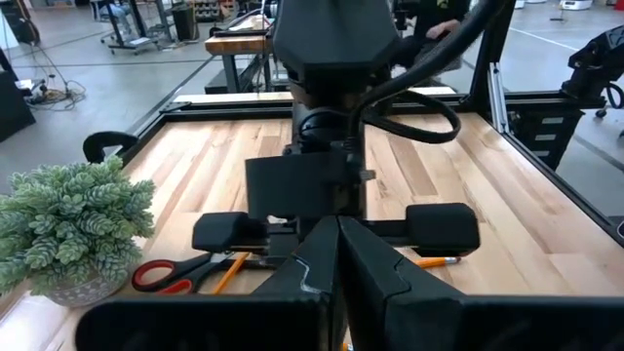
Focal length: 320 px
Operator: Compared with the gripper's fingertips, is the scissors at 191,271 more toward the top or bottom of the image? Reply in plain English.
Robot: The scissors at 191,271 is nearer the bottom of the image than the gripper's fingertips.
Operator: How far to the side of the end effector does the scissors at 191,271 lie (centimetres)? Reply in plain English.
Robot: The lateral move that lines the hand up with the scissors at 191,271 is 15 cm left.
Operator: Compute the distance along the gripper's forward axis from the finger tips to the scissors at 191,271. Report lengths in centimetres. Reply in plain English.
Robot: The scissors at 191,271 lies ahead of the gripper tips, along the gripper axis, by 20 cm.
